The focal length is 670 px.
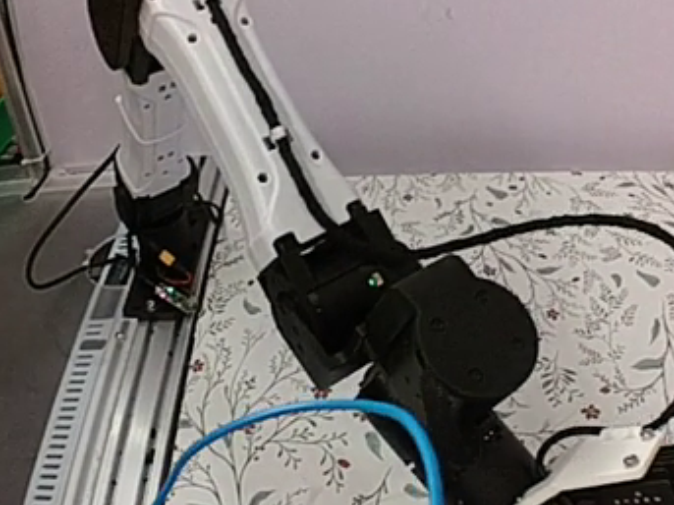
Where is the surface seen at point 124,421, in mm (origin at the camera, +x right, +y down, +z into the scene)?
(-202, 156, 597)

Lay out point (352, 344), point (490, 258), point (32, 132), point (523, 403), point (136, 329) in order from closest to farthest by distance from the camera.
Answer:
1. point (352, 344)
2. point (523, 403)
3. point (136, 329)
4. point (490, 258)
5. point (32, 132)

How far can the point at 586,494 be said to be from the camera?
0.287 m

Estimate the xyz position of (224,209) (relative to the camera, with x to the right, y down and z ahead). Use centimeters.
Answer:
(-14.2, -5.4, 84.2)

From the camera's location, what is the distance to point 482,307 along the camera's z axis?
0.286 metres

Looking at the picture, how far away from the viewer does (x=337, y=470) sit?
0.548m

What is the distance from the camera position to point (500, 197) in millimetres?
827

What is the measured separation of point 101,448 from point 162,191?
255 mm

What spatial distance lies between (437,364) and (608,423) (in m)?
0.364

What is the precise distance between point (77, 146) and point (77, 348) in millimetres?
379

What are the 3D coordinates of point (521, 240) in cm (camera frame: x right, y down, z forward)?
(21.5, -1.4, 76.1)

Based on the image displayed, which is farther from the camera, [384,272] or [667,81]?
[667,81]

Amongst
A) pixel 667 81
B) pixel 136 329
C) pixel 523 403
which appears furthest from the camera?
pixel 667 81

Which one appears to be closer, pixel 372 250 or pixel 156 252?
pixel 372 250

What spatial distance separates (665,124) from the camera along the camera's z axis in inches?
34.56

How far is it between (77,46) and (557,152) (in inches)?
26.90

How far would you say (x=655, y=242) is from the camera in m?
0.740

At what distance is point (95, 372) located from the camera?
646mm

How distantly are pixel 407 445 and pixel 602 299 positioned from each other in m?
0.422

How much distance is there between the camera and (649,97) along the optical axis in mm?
850

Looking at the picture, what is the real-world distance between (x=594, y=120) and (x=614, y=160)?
80mm

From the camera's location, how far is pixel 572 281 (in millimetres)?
700

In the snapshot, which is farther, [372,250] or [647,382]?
[647,382]
